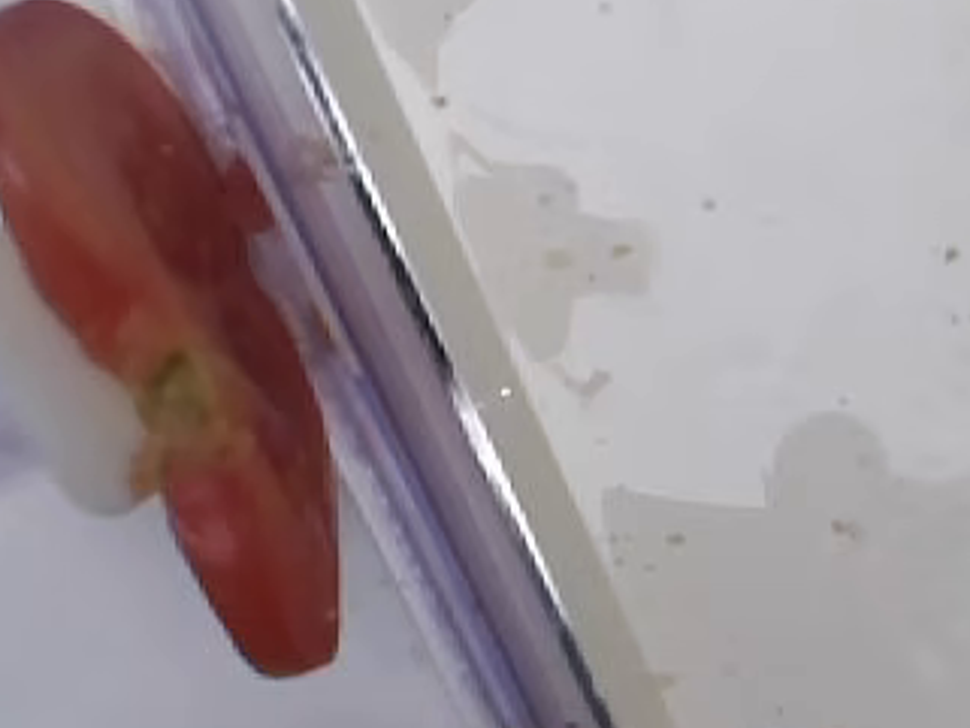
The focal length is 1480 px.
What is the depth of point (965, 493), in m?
0.240
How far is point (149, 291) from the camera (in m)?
0.177
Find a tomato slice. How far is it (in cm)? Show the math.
Position in the image: (131, 225)
Edges: (24, 3), (337, 610)
Apparent span = √((337 - 24)² + (610 - 3)²) = 683 px
Actual span ≈ 8.7 cm
Depth = focal length × actual span / apparent span = 1480 × 8.7 / 683 = 18.9 cm
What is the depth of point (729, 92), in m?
0.221
